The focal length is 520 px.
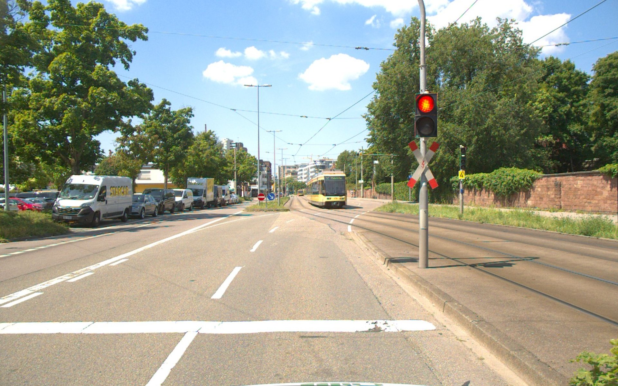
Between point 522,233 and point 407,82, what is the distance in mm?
35105

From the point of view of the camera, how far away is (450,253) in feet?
38.5

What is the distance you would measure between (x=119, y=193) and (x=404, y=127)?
104 ft

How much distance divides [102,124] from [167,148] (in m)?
19.1

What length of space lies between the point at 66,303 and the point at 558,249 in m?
10.3

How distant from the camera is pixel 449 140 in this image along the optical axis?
4744 centimetres

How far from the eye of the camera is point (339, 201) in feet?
150

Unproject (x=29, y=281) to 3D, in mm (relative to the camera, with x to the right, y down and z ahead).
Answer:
(-4939, 1510, 9004)

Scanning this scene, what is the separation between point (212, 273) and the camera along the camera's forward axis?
31.8 feet

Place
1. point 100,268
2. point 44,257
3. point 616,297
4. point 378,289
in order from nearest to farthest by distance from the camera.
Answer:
point 616,297 → point 378,289 → point 100,268 → point 44,257

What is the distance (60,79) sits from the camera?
29.4 m

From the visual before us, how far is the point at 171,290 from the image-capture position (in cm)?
792

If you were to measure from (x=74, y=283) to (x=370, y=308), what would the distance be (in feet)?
17.0

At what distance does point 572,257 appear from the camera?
10598 mm

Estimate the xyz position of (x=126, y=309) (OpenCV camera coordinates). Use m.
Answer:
(-2.42, 1.48, 6.71)

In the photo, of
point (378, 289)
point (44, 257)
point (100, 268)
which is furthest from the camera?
point (44, 257)

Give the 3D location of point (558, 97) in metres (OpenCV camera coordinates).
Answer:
(34.71, -12.51, 73.77)

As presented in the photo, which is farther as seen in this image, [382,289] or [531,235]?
[531,235]

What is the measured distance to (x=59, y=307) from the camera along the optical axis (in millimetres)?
6851

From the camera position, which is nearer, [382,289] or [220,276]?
[382,289]

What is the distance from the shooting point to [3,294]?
774 centimetres

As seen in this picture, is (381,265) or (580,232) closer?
(381,265)

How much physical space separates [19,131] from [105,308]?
22.9 metres
